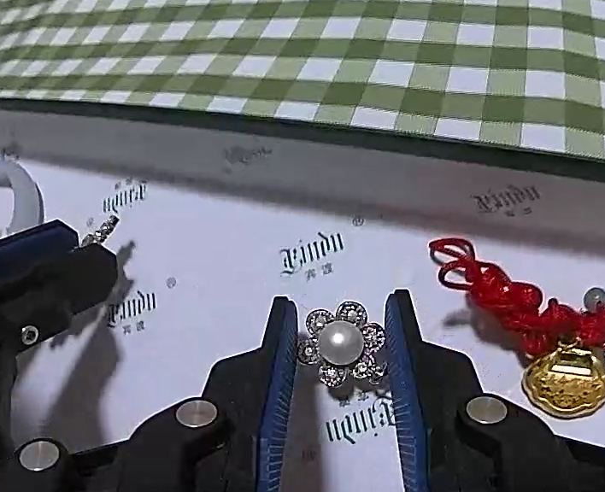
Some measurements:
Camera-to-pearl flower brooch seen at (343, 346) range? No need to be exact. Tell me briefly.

It's 13 centimeters away.

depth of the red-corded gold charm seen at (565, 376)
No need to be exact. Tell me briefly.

Estimated at 11 centimeters.

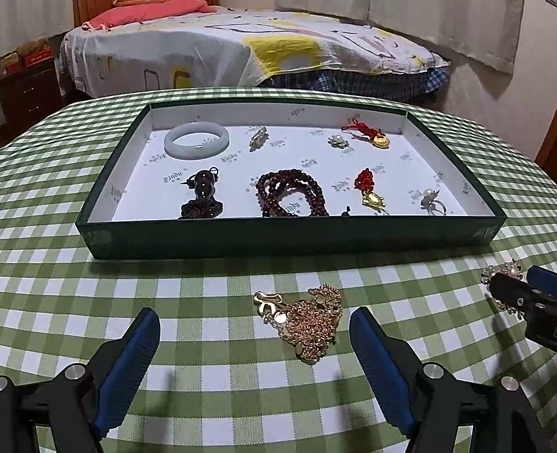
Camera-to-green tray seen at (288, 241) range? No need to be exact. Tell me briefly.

It's 18 centimeters away.

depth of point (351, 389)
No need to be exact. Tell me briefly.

Estimated at 13 centimeters.

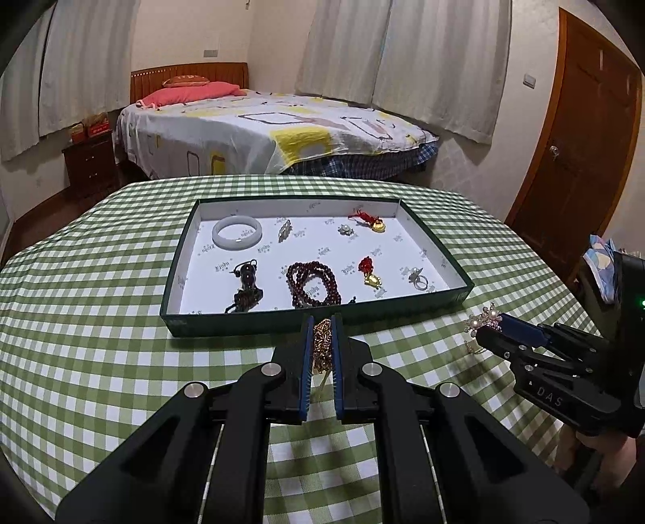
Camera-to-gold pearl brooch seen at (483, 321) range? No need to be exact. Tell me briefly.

It's 18 centimeters away.

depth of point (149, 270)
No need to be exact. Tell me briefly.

Estimated at 25 centimeters.

